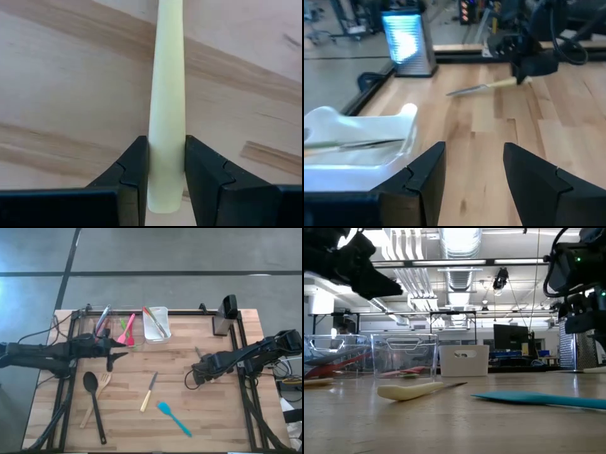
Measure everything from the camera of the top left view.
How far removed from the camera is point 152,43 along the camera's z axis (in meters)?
0.105

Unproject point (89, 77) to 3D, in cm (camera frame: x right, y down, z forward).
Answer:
(-3.2, -1.9, 10.7)

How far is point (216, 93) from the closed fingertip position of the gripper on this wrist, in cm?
4.0

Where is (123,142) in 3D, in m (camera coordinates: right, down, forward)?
(-0.016, 0.017, 0.120)

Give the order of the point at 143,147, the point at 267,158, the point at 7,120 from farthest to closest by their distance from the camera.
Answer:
1. the point at 267,158
2. the point at 7,120
3. the point at 143,147

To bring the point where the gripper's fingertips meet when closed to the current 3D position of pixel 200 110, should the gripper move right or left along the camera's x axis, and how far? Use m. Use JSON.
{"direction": "right", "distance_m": 0.019}

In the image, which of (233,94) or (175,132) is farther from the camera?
(233,94)

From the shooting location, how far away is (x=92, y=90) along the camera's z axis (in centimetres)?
10.9

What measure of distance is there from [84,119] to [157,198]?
5.7cm

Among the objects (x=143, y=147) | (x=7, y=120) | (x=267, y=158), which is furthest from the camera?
(x=267, y=158)

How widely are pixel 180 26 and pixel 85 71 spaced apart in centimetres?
5.2

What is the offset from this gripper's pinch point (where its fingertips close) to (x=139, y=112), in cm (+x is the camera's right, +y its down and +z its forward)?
(-1.6, -1.8, 0.6)

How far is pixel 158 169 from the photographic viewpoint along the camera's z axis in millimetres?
95

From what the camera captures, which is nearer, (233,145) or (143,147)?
(143,147)

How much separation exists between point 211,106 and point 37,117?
97 millimetres

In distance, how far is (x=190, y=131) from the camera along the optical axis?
0.402ft

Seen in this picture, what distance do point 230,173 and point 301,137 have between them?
0.096m

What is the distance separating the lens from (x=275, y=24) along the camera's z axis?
4.26 inches

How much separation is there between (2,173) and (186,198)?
4.51 inches

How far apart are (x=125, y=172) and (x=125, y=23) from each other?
2.87 inches

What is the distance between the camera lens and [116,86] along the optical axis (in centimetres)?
11.0

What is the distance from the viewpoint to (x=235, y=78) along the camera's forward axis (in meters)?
0.115

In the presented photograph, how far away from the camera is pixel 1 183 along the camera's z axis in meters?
0.121

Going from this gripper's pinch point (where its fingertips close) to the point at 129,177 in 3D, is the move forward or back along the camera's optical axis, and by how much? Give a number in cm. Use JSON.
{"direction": "back", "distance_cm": 4.5}

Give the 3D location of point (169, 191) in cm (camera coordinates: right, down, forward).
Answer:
(0.9, 3.7, 9.6)

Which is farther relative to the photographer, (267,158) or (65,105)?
(267,158)

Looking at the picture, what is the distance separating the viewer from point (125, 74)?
4.27 inches
